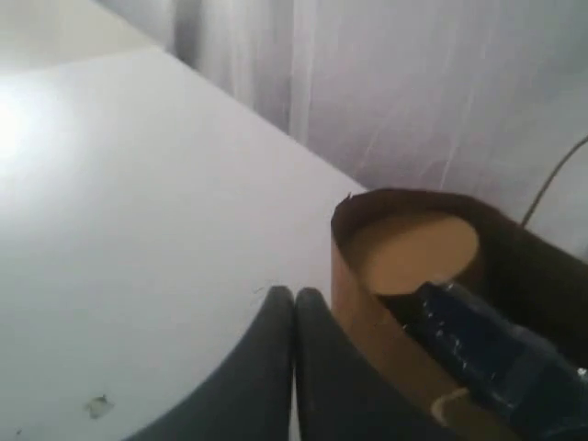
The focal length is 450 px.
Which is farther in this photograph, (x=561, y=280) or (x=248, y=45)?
(x=248, y=45)

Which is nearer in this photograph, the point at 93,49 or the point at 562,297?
the point at 562,297

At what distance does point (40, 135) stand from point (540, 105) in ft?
2.55

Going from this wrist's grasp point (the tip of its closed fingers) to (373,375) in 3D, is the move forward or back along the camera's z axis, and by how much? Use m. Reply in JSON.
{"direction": "back", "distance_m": 0.042}

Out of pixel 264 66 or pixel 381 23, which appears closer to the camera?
pixel 381 23

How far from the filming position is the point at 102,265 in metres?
0.57

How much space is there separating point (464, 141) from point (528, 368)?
0.52 metres

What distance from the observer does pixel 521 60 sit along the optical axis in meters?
0.56

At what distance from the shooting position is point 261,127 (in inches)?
33.88

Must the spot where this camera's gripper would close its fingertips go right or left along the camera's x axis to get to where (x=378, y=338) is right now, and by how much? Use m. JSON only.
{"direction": "right", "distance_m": 0.046}

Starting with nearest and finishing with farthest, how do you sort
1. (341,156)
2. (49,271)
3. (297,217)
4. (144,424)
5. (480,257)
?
(480,257), (144,424), (49,271), (297,217), (341,156)

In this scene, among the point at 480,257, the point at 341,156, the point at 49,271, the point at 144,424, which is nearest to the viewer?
the point at 480,257

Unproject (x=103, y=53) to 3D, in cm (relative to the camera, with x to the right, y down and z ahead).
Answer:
(-44.8, -34.6, 107.6)

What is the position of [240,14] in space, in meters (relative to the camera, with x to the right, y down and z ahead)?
(-0.118, -0.413, 1.010)

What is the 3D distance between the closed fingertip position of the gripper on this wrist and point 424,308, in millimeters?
138

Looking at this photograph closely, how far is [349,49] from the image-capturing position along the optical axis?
2.581 ft

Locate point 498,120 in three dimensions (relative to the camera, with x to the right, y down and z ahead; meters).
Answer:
(0.279, -0.109, 0.621)

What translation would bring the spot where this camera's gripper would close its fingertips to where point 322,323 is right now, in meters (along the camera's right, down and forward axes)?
(0.007, -0.006, -0.025)

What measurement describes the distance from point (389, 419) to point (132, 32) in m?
1.29

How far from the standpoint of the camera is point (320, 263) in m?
0.60

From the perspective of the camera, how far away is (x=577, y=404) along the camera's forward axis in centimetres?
18.8

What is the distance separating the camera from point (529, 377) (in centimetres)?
19.9

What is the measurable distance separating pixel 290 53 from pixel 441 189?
0.41 metres

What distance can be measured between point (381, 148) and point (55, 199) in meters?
0.54

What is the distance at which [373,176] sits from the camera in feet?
2.83

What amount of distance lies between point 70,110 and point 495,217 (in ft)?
2.67

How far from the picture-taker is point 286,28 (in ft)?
2.97
